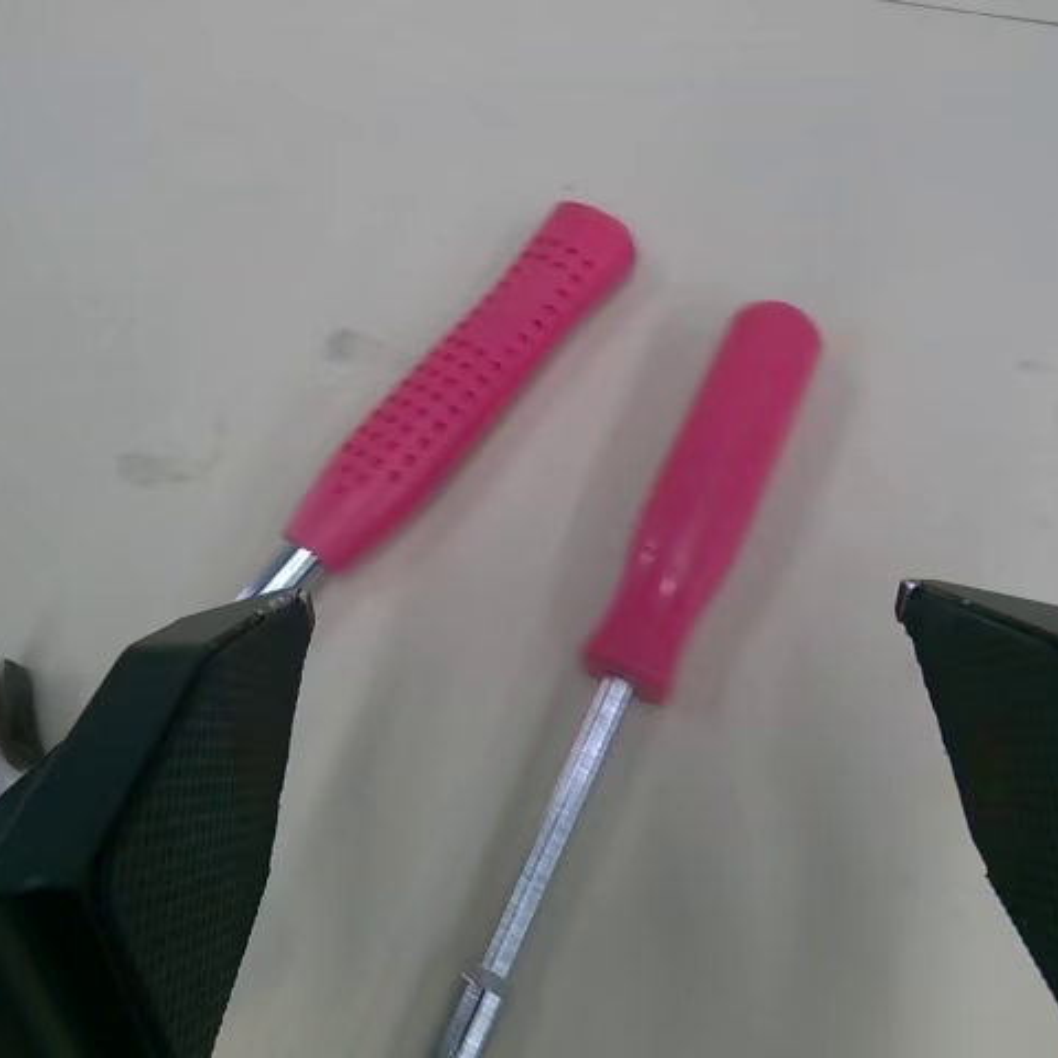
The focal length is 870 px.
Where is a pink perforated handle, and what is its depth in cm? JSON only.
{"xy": [717, 472], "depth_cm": 15.8}
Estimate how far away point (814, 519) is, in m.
0.168
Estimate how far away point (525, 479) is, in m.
0.179
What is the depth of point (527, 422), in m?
0.185
